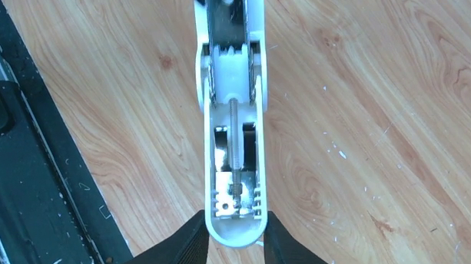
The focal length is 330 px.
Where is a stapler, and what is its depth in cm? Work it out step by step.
Position in the image: (230, 24)
Endpoints: (205, 120), (263, 118)
Apparent size = √((263 − 205)² + (120 − 118)²) = 58 px
Real size ≈ 2.3 cm
Depth = focal length × real size / apparent size = 330 × 2.3 / 58 = 13.1 cm
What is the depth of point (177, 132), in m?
0.317
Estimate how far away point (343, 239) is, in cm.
29.3
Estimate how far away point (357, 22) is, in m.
0.347
